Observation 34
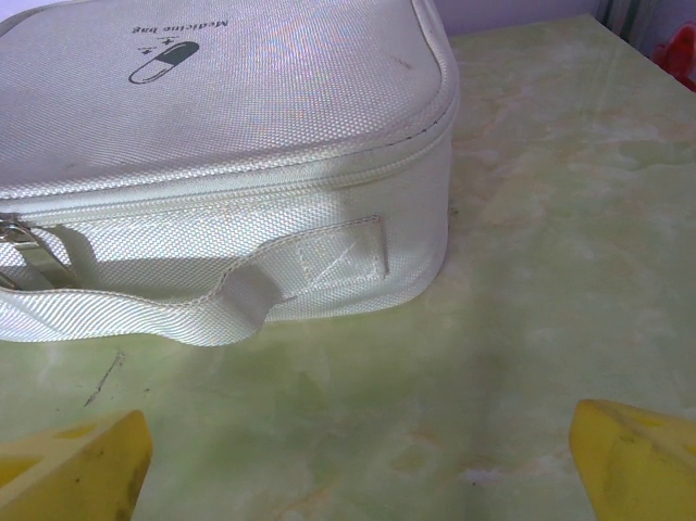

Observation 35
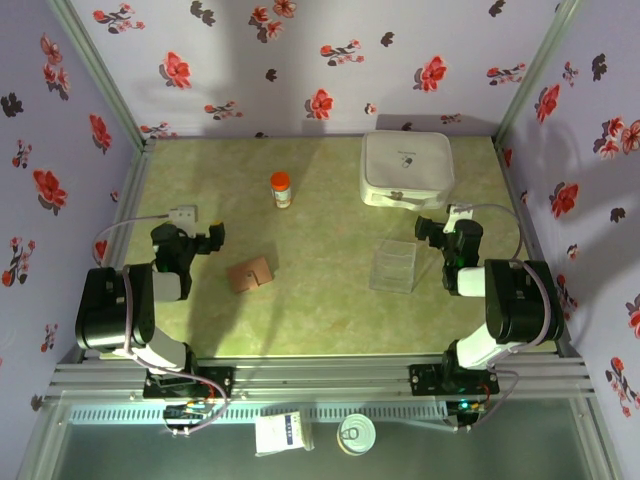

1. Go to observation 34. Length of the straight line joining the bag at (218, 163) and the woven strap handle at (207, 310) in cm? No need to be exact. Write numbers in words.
Five centimetres
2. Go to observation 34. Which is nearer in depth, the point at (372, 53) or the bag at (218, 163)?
The bag at (218, 163)
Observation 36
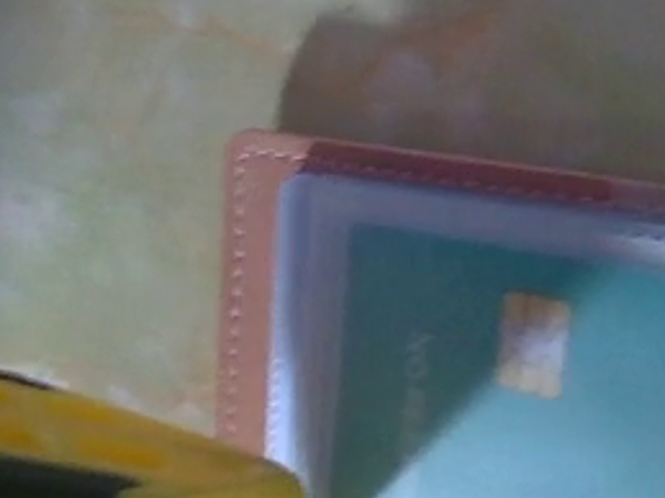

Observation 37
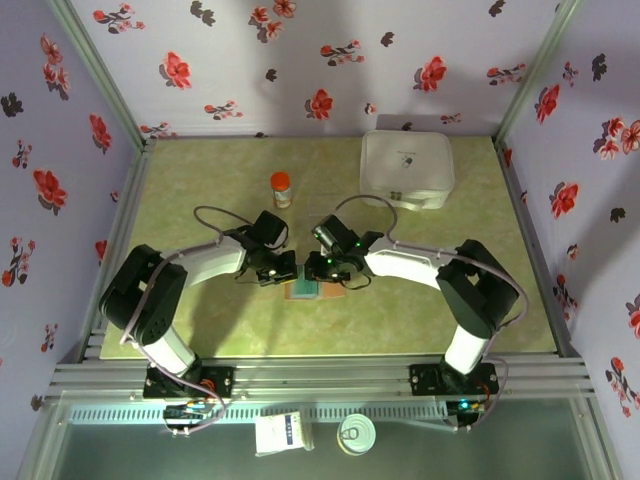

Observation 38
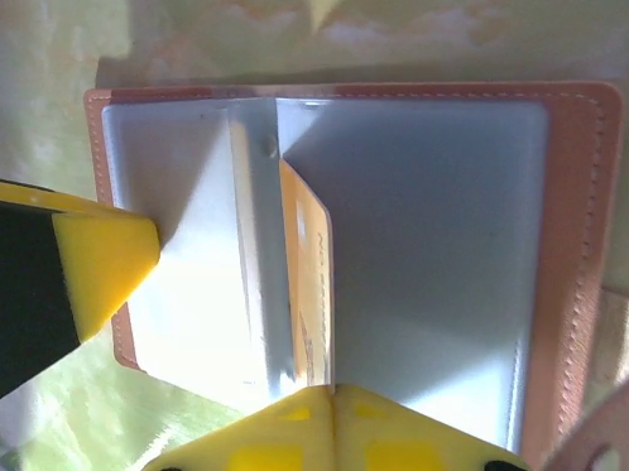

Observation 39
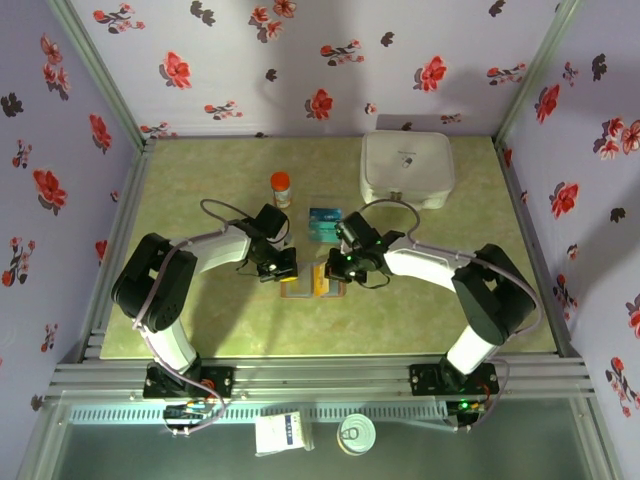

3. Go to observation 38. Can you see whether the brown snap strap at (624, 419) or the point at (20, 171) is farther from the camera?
The point at (20, 171)
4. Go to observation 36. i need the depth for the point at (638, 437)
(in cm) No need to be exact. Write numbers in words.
Ten centimetres
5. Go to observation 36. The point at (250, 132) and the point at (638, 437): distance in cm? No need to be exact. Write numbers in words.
Eight centimetres
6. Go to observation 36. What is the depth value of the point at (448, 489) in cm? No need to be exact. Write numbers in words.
Twelve centimetres
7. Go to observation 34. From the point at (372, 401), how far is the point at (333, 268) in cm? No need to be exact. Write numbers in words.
Six centimetres
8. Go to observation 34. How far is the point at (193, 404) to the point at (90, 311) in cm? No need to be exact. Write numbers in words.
Six centimetres
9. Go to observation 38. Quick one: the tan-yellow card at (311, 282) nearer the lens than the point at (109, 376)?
Yes
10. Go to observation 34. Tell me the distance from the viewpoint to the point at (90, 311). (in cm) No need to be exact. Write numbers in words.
Sixteen centimetres
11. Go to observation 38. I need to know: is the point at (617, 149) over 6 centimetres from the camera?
Yes
